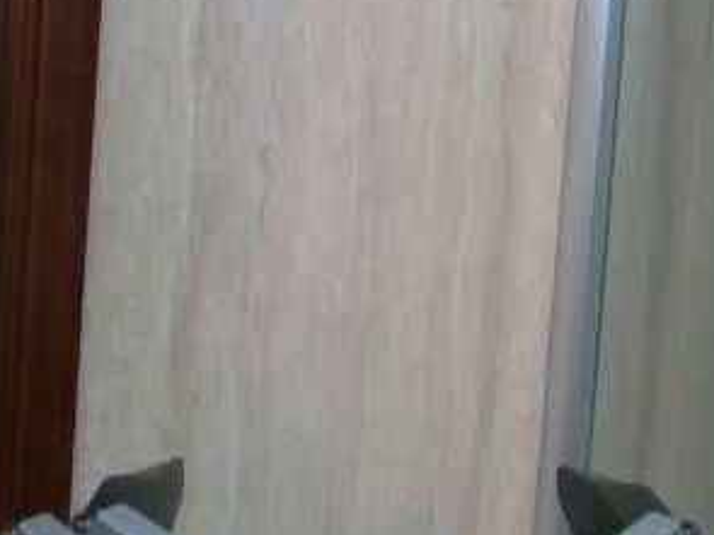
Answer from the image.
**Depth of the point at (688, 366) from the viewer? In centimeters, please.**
73.3 centimeters.

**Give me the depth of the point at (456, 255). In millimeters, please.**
757 millimeters.

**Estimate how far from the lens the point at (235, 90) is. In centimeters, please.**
63.2 centimeters.

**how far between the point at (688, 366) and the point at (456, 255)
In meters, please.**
0.224 meters.

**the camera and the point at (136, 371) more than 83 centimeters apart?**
No.

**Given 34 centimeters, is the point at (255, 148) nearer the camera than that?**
No.

